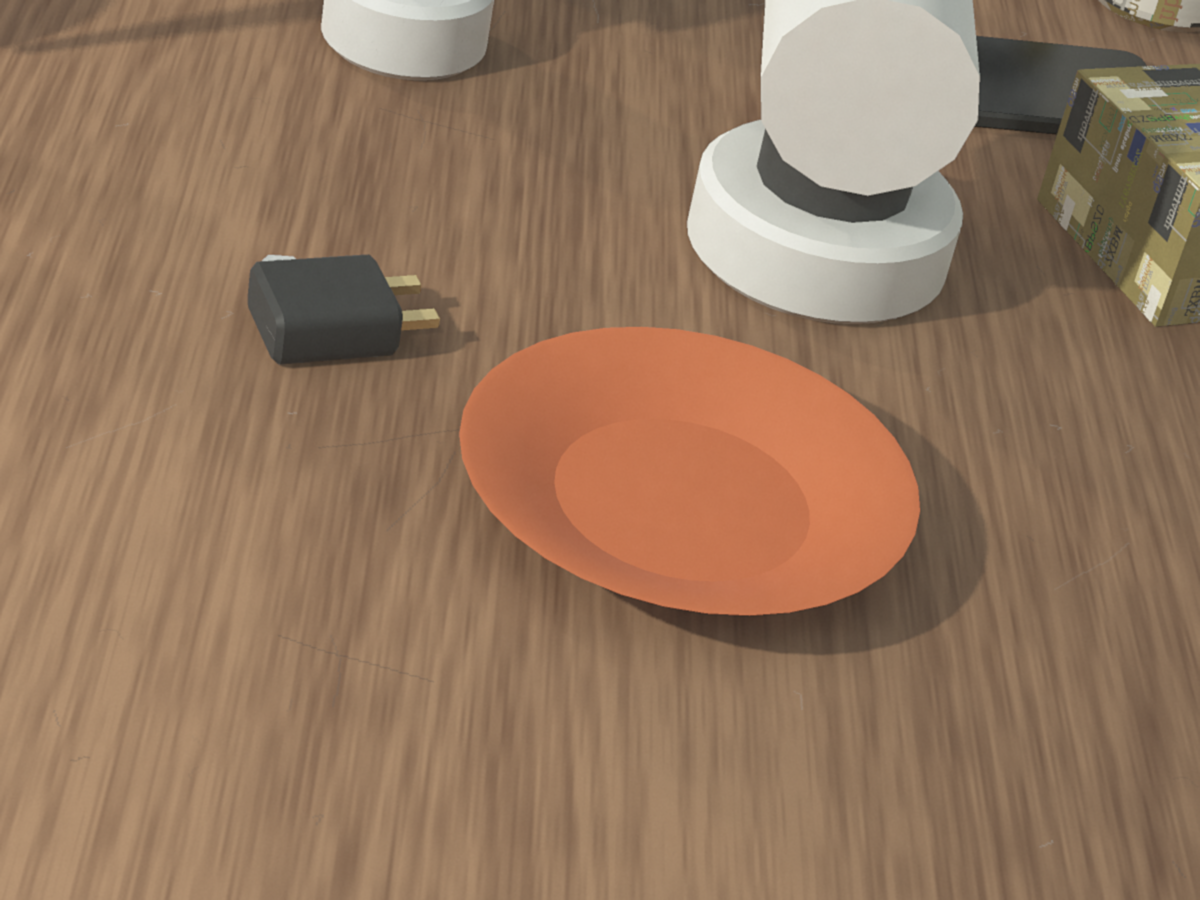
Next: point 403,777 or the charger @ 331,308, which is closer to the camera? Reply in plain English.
Point 403,777, by the look of it.
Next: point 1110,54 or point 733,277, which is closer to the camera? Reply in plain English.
Point 733,277, by the look of it.
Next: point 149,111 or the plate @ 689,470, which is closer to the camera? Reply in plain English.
The plate @ 689,470, by the look of it.
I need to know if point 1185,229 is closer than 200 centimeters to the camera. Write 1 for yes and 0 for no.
1
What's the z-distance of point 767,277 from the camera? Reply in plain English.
The depth is 95 centimeters.
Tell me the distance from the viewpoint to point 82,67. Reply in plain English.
102 centimeters, roughly.
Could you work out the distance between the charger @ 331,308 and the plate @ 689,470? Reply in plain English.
About 14 centimeters apart.
